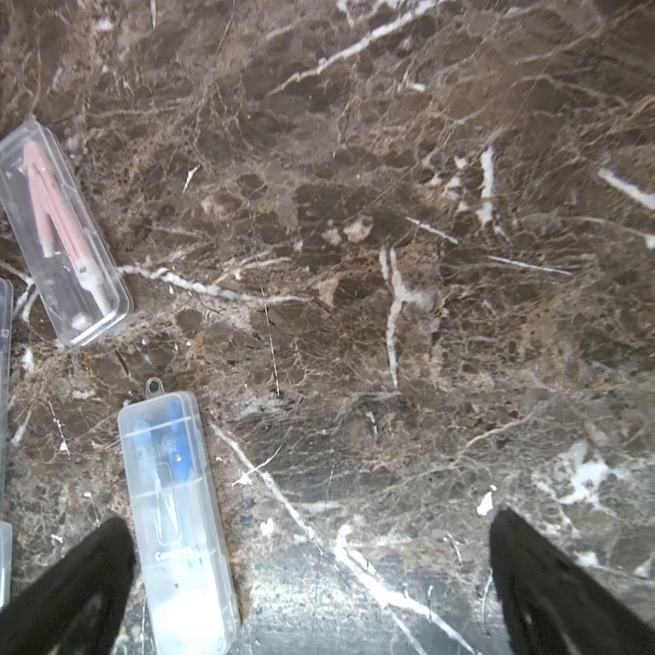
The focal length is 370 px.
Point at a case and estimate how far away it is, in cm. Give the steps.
Location: (68, 260)
Endpoints: (9, 134), (102, 333)
Apparent size = √((102 - 9)² + (333 - 134)²) = 220 px
Physical size ≈ 13.9 cm
Depth = focal length × physical size / apparent size = 370 × 13.9 / 220 = 23.4 cm
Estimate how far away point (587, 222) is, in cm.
18.4
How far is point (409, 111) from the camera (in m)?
0.206
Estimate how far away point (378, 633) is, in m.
0.184
